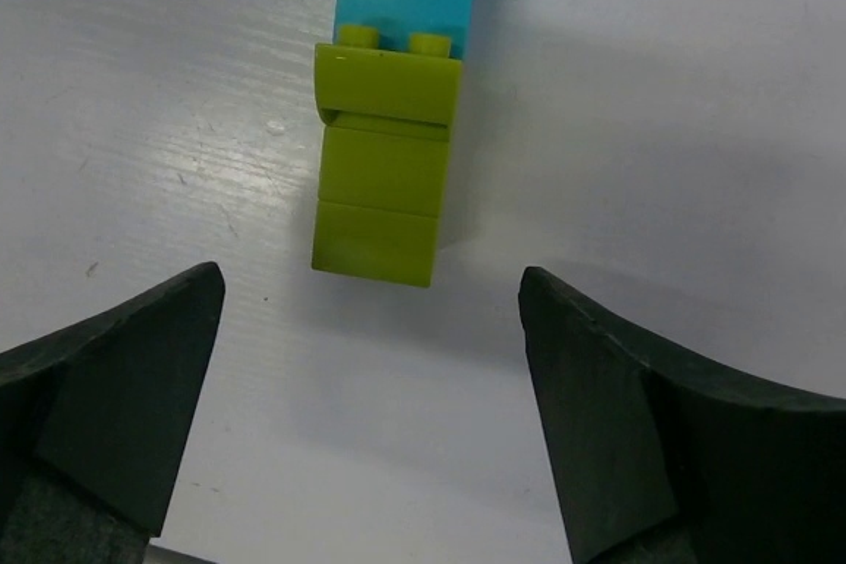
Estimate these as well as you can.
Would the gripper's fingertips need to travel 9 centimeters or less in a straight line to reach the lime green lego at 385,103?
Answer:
yep
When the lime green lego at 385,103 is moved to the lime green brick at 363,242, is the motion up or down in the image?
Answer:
down
